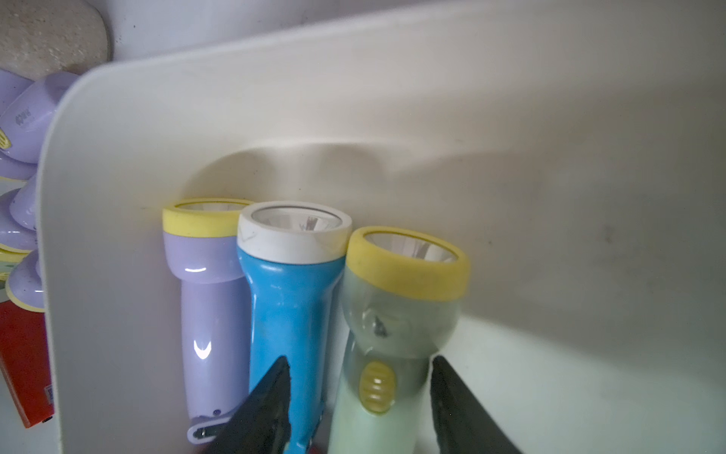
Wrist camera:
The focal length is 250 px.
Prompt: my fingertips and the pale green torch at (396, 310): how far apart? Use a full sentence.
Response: The pale green torch at (396, 310) is located 31 millimeters from the end effector's fingertips.

